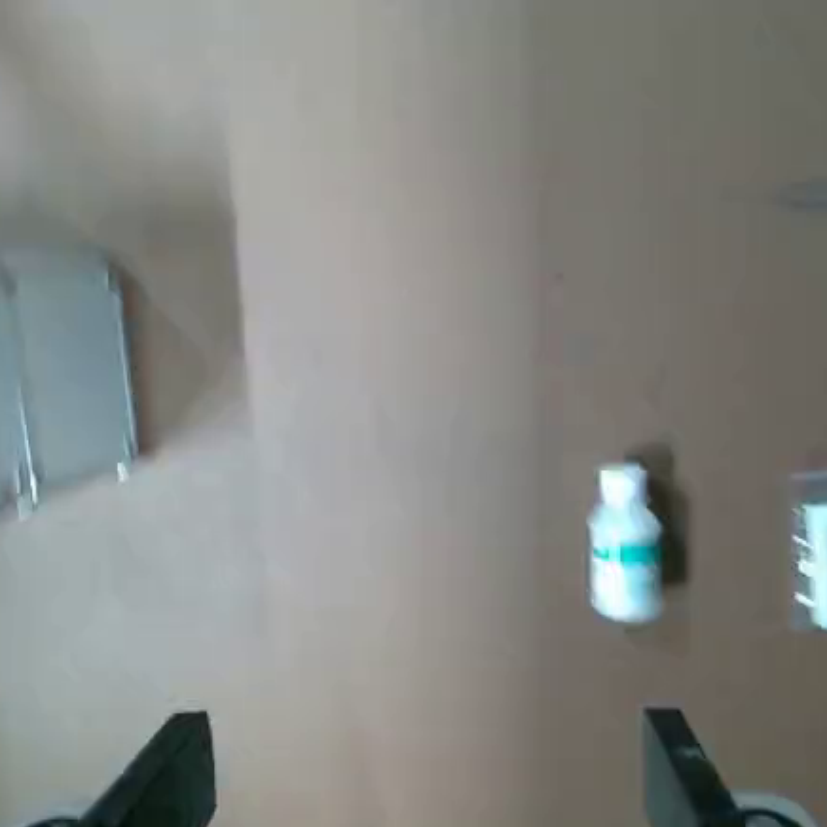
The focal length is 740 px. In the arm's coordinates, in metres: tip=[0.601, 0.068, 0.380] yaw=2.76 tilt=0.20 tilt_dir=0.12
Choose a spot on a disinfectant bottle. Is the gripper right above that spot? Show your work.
Disinfectant bottle: at (626, 532)
Where the gripper would land: (556, 425)
Gap right in the picture ≈ 0.049 m
Gap up in the picture ≈ -0.064 m
Picture right, in the arm's axes = (cos(yaw), sin(yaw)) = (cos(2.76), sin(2.76)) = (-0.928, 0.372)
Picture up, in the arm's axes = (-sin(yaw), cos(yaw)) = (-0.372, -0.928)
Move = gap right * picture right + gap up * picture up = 0.049 * (-0.928, 0.372) + (-0.064) * (-0.372, -0.928) = (-0.022, 0.078) m
New position = tip + move = (0.601, 0.068) + (-0.022, 0.078) = (0.579, 0.146) m
Distance to move = sqrt((-0.022)^2 + 0.078^2) = 0.081 m
Lined up (within 0.02 m)? 0.081 >= 0.02, so no
